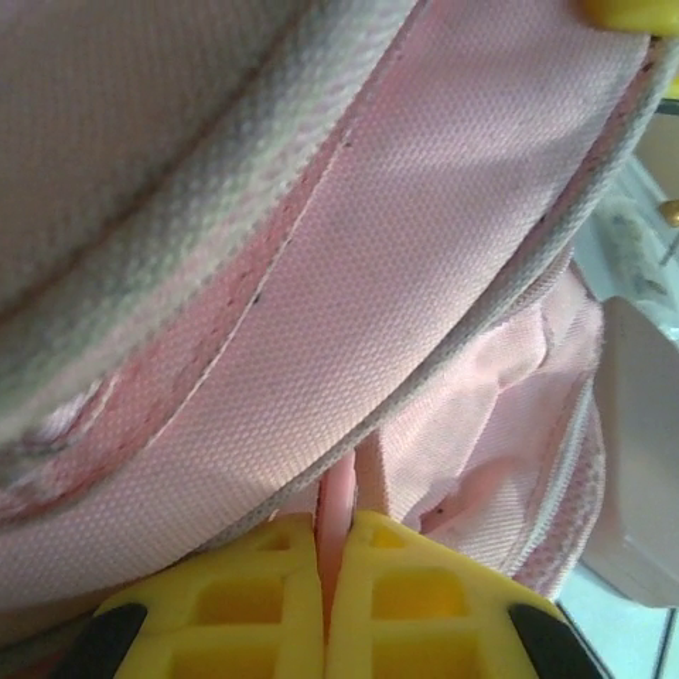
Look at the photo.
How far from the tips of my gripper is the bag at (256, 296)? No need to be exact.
5 cm
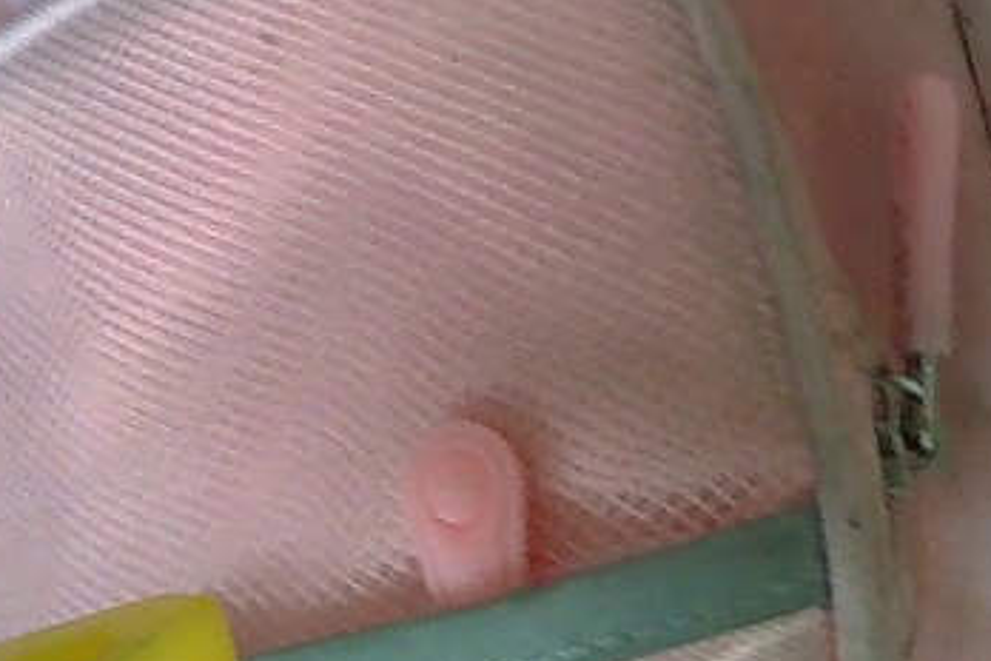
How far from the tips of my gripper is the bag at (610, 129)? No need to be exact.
5 cm
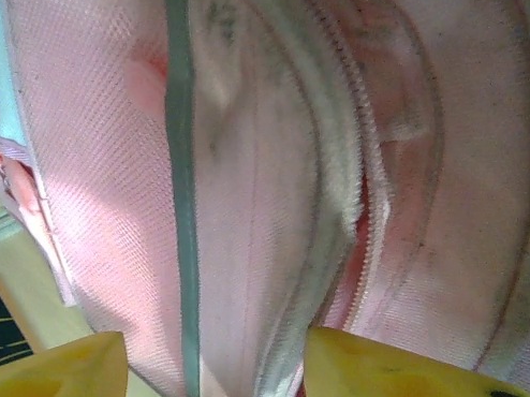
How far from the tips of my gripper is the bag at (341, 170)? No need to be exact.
5 cm
